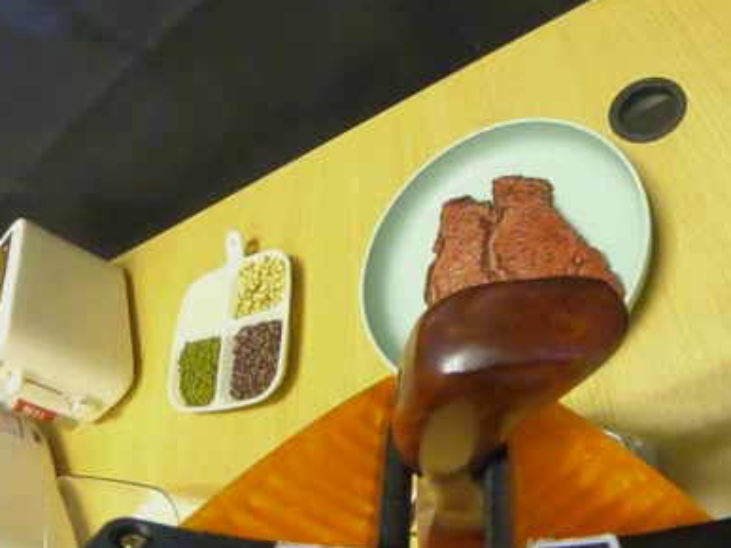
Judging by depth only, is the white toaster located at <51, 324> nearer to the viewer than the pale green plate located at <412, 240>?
No.
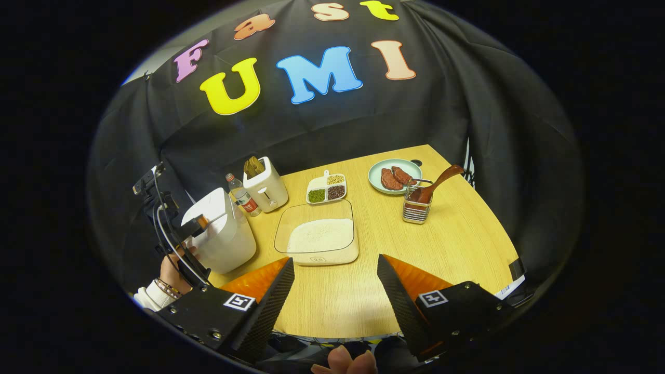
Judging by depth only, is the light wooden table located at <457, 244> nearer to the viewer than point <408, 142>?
Yes.
